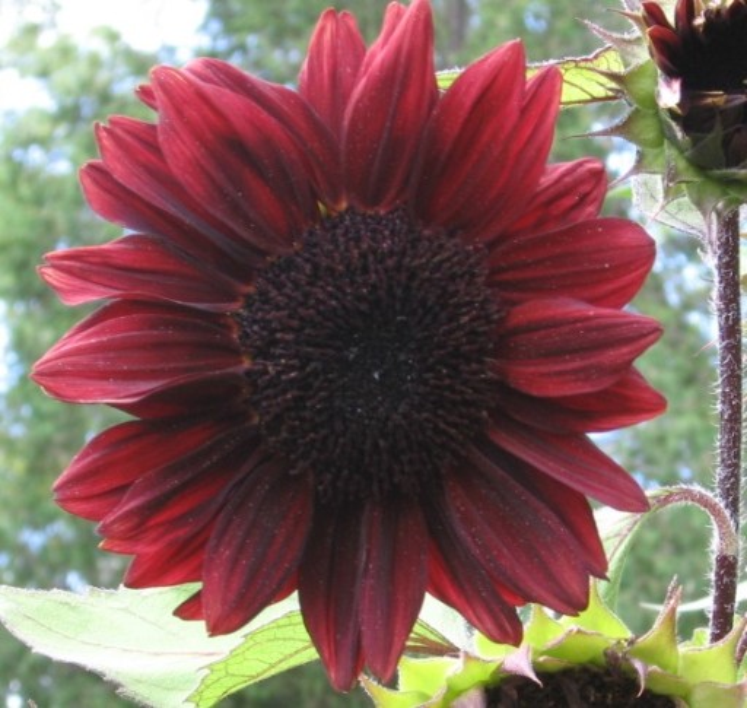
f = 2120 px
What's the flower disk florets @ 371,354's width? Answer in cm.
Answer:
5.9 cm
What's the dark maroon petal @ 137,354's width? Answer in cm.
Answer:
2.3 cm
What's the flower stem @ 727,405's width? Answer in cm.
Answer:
0.6 cm
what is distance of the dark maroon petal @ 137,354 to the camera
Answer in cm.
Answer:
48.7 cm
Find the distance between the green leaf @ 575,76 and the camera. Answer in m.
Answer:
0.539 m
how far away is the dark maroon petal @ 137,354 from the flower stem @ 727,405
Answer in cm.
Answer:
15.1 cm
